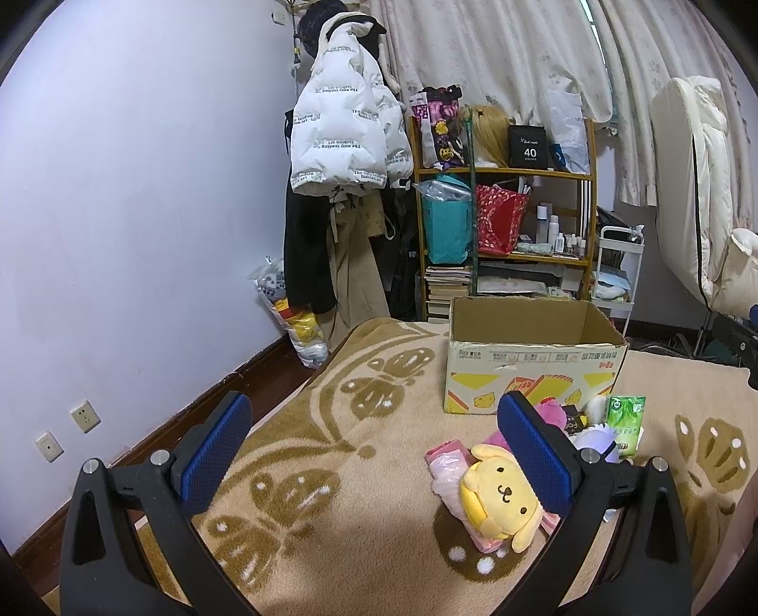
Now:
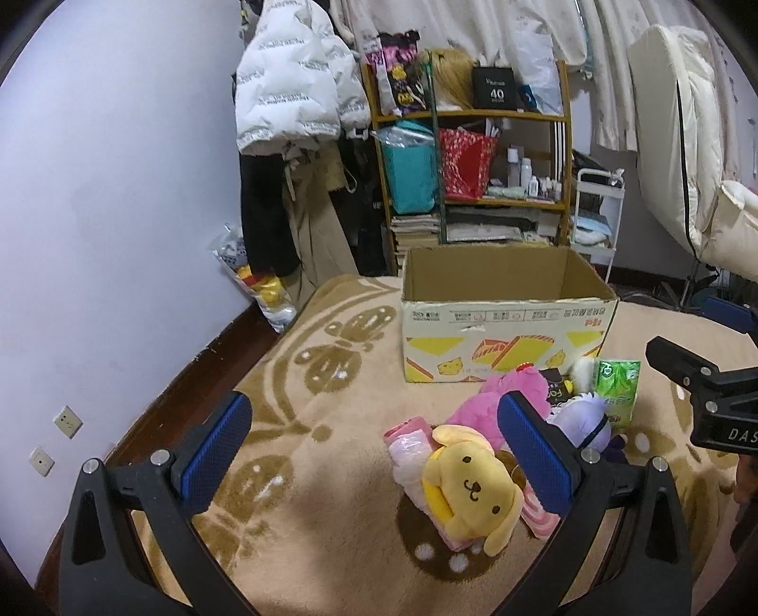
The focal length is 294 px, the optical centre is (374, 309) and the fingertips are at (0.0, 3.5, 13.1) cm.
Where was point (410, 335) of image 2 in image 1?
[454, 370]
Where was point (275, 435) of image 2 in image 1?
[321, 452]
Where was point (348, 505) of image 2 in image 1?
[390, 513]
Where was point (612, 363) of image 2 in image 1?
[621, 398]
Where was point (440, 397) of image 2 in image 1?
[473, 428]
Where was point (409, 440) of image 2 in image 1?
[448, 458]
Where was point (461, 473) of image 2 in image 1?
[495, 481]
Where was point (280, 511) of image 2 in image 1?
[325, 517]
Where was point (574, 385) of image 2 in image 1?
[588, 419]
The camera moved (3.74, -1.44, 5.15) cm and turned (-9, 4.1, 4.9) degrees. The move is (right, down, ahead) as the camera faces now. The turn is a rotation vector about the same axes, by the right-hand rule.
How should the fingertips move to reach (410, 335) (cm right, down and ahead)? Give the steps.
Same point in image 1: (454, 370)
Lens distortion: too large to triangulate
Depth by eye ≈ 29.2 cm
Right of the camera = (x − centre x) × depth ÷ focal length = (410 − 374) × 29.2 ÷ 294 = 3.6 cm
Down from the camera = (y − centre y) × depth ÷ focal length = (335 − 309) × 29.2 ÷ 294 = 2.6 cm
Offset = (right, down, depth) − fingertips = (3.6, 2.6, 29.2) − (0.0, 3.5, 13.1) = (3.6, -0.9, 16.1) cm
Between the fingers? no
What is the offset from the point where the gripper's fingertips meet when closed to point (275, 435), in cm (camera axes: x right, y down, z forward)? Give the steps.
Same point in image 1: (321, 452)
Lens distortion: too large to triangulate
Depth by eye ≈ 30.5 cm
Right of the camera ≈ -11.6 cm
Down from the camera ≈ 14.8 cm
Offset = (right, down, depth) − fingertips = (-11.6, 14.8, 30.5) − (0.0, 3.5, 13.1) = (-11.6, 11.3, 17.4) cm
Between the fingers? no
